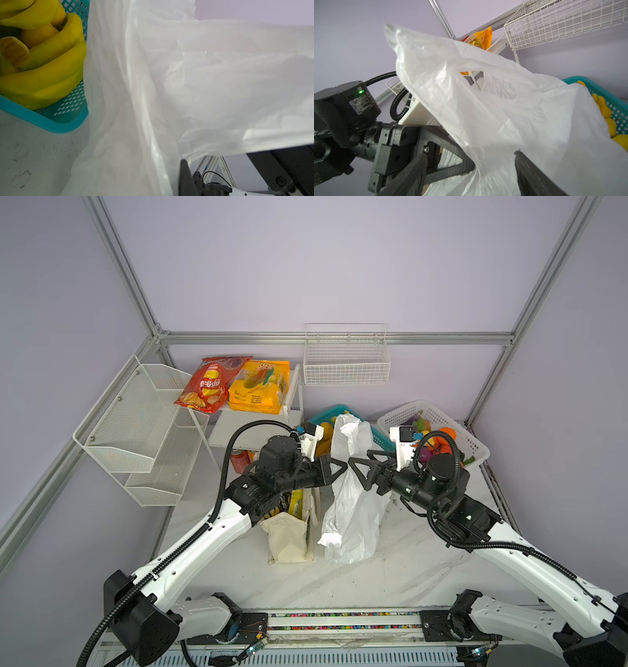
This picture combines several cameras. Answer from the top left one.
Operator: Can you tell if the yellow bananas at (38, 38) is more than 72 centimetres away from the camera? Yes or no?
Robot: No
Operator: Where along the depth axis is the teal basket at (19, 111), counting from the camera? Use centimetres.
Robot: 24.0 centimetres
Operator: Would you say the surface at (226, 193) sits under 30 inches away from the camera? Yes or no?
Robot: Yes
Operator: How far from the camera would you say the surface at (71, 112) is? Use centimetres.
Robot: 30.5 centimetres
